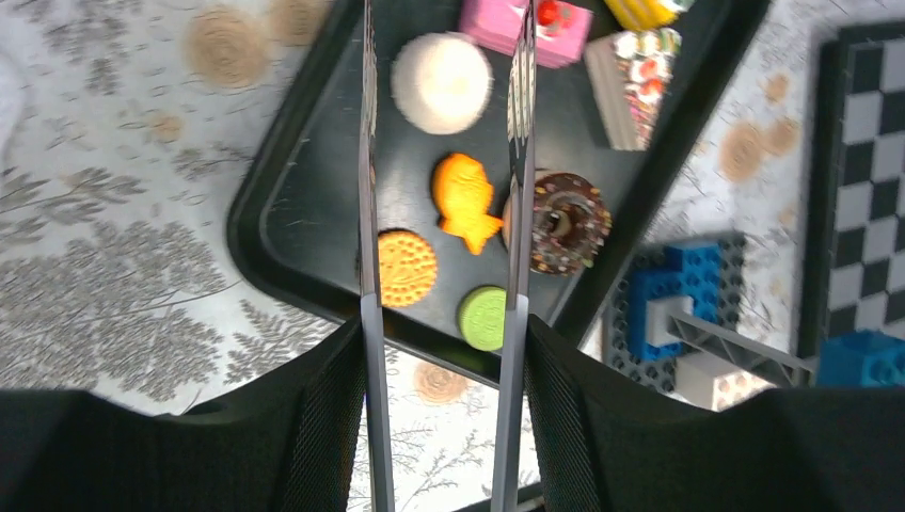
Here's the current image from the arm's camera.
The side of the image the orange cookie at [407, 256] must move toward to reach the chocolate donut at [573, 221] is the right.
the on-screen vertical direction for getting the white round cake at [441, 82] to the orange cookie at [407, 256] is down
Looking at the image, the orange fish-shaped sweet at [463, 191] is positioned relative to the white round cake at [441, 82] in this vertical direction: down.
